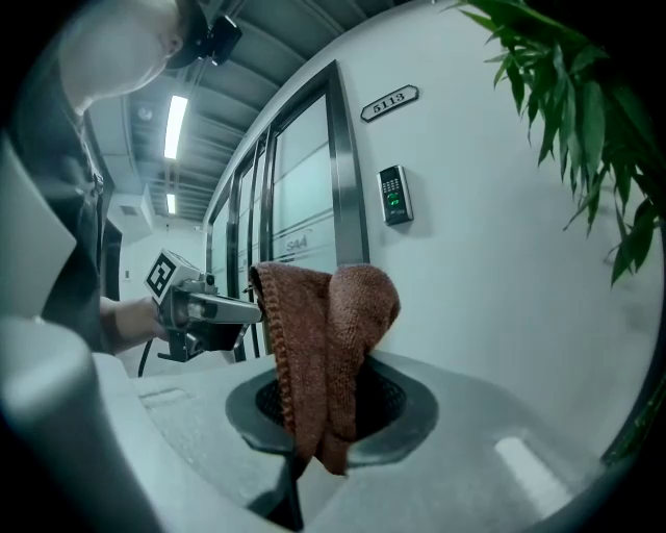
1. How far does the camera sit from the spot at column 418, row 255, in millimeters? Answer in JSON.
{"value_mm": 424}
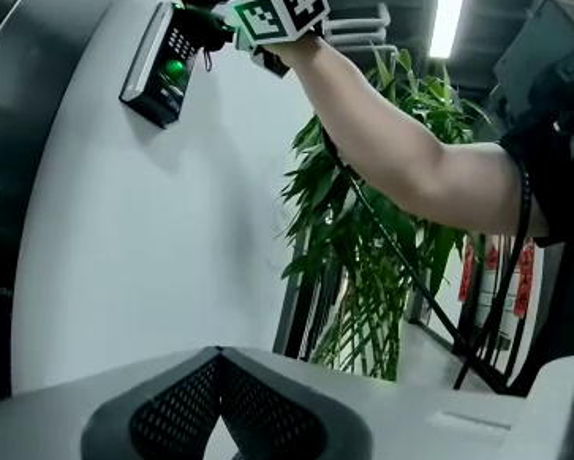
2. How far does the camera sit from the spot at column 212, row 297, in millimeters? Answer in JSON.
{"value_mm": 489}
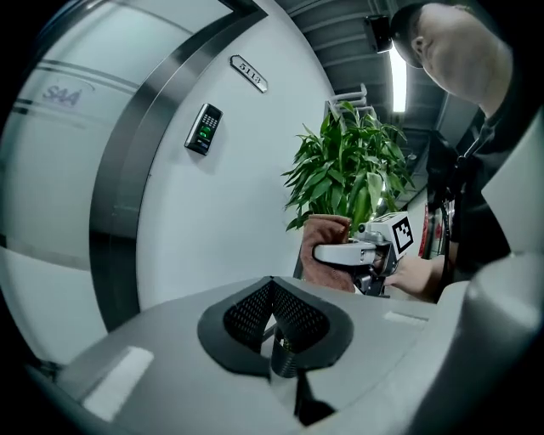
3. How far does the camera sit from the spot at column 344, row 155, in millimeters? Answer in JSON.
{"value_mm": 497}
